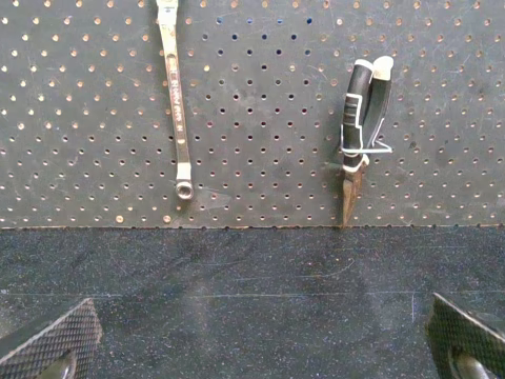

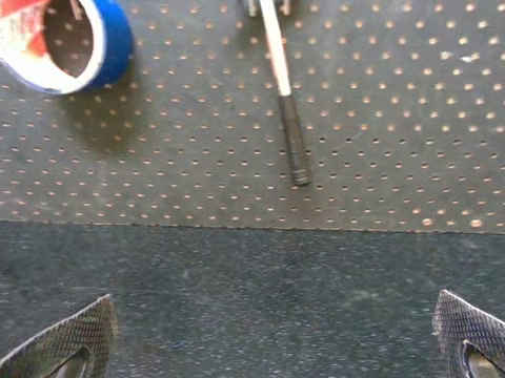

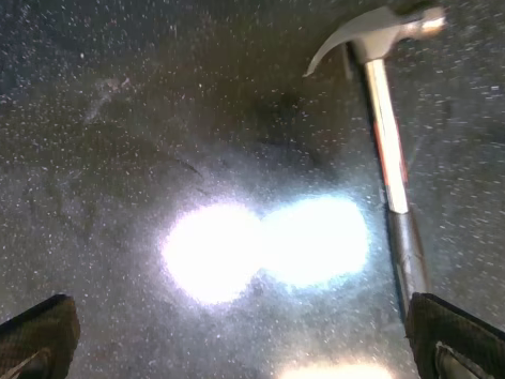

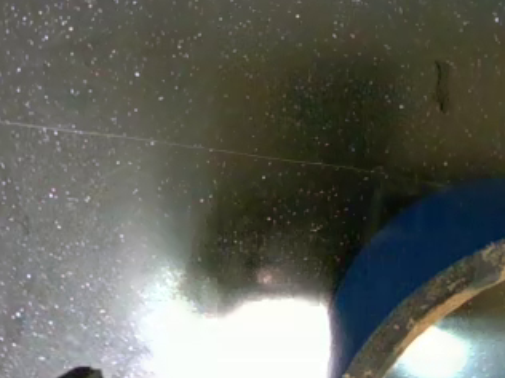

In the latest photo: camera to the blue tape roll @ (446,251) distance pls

~0.087 m.

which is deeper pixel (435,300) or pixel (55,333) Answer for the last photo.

Pixel (55,333).

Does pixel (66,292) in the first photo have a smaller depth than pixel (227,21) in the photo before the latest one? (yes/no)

No.

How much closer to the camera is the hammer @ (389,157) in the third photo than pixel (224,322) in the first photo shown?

0.080 m.

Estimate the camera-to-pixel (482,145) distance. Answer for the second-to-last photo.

~0.190 m.

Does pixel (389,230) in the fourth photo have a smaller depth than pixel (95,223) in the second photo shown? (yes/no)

Yes.

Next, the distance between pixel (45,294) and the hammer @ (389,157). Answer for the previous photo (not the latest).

~0.235 m.

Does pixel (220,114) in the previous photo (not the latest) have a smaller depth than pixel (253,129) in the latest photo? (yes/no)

No.

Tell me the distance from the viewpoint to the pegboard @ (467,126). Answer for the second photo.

~0.312 m.

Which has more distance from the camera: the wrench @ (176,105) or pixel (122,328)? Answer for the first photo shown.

The wrench @ (176,105).

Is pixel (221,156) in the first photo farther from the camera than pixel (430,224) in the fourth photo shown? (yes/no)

Yes.

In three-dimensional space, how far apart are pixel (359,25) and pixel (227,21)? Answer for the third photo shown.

~0.069 m.

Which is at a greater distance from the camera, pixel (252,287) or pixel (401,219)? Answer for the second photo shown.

Pixel (401,219).

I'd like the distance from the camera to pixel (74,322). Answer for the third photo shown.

~0.096 m.

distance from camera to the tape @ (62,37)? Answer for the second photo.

~0.326 m.

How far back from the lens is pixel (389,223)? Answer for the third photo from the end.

~0.365 m.

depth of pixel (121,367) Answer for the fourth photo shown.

~0.151 m.

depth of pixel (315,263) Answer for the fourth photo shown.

~0.138 m.

